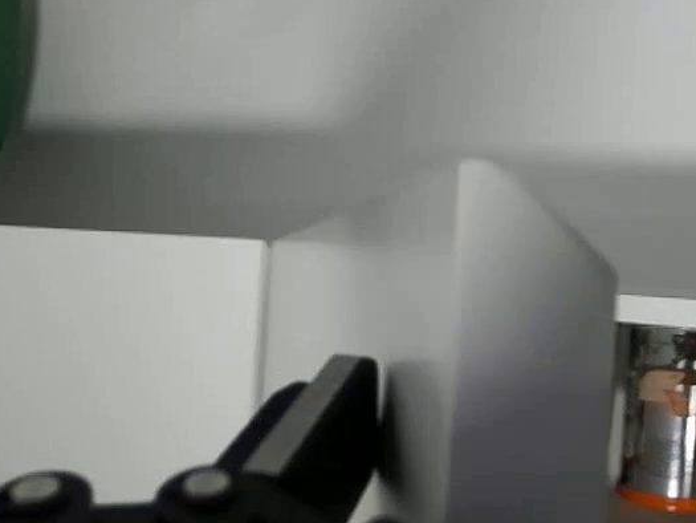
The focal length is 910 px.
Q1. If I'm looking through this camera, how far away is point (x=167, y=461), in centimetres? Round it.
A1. 71

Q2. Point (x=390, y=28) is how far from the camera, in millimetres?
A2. 955

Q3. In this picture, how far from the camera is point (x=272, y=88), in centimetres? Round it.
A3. 102

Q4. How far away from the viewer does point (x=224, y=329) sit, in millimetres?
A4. 692

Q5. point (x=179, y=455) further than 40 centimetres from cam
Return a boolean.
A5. True

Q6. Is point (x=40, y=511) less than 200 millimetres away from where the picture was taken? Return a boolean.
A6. True

